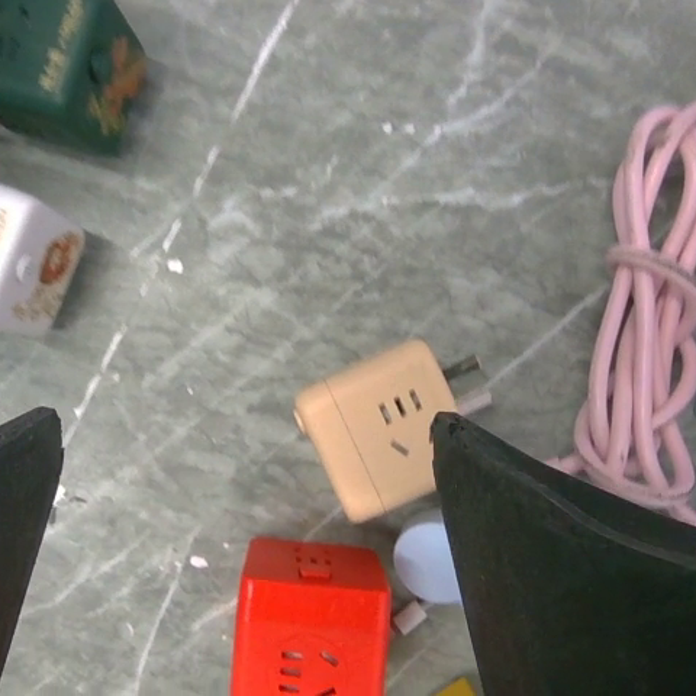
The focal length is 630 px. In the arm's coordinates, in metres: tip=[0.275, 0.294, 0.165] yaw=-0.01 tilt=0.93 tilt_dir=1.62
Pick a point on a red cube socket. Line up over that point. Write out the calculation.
Red cube socket: at (313, 586)
Going straight down, the gripper lands at: (283, 403)
Offset right in the picture: about 0.016 m
Offset up in the picture: about -0.068 m
Picture right, in the arm's axes = (cos(yaw), sin(yaw)) = (cos(-0.01), sin(-0.01)) = (1.000, -0.010)
Picture up, in the arm's axes = (-sin(yaw), cos(yaw)) = (0.010, 1.000)
Move = offset right * picture right + offset up * picture up = 0.016 * (1.000, -0.010) + (-0.068) * (0.010, 1.000) = (0.015, -0.068) m
New position = tip + move = (0.275, 0.294) + (0.015, -0.068) = (0.290, 0.226) m
Length of the move = sqrt(0.015^2 + (-0.068)^2) = 0.070 m
Lined up to begin with (within 0.02 m)? 0.070 >= 0.02, so no
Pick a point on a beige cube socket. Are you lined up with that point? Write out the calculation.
Beige cube socket: at (366, 412)
Going straight down, the gripper lands at: (283, 403)
Offset right in the picture: about 0.036 m
Offset up in the picture: about -0.002 m
Picture right, in the arm's axes = (cos(yaw), sin(yaw)) = (cos(-0.01), sin(-0.01)) = (1.000, -0.010)
Picture up, in the arm's axes = (-sin(yaw), cos(yaw)) = (0.010, 1.000)
Move = offset right * picture right + offset up * picture up = 0.036 * (1.000, -0.010) + (-0.002) * (0.010, 1.000) = (0.036, -0.002) m
New position = tip + move = (0.275, 0.294) + (0.036, -0.002) = (0.311, 0.292) m
Length of the move = sqrt(0.036^2 + (-0.002)^2) = 0.036 m
Lined up (within 0.02 m)? 0.036 >= 0.02, so no
